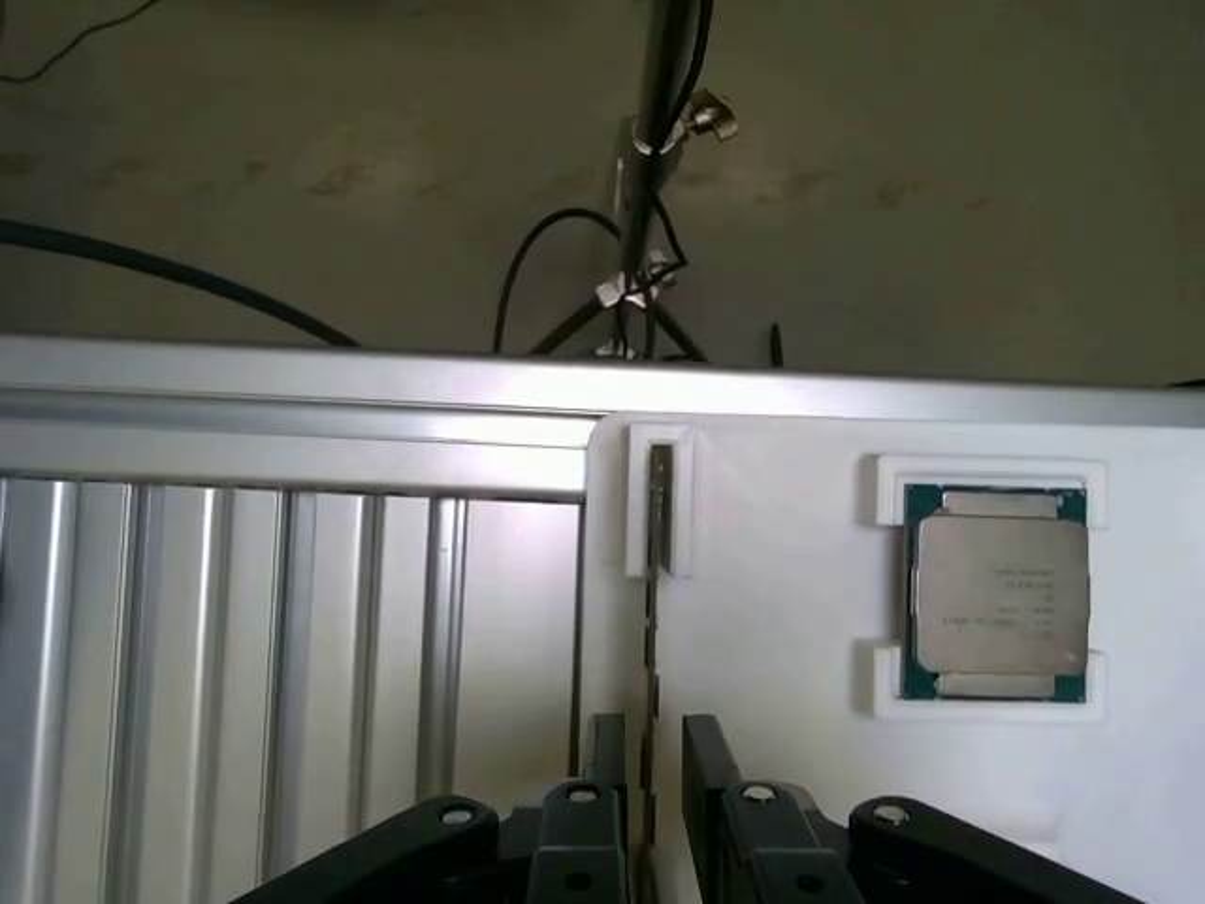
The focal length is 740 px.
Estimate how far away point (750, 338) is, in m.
1.057
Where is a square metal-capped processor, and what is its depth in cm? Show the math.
Pixel: (998, 556)
Endpoints: (994, 698), (999, 489)
Apparent size = √((999 − 994)² + (698 − 489)²) = 209 px
Real size ≈ 5.1 cm
Distance from the camera = focal length × real size ÷ apparent size = 740 × 5.1 ÷ 209 = 18.1 cm
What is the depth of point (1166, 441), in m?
0.192
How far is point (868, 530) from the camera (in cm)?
19.0
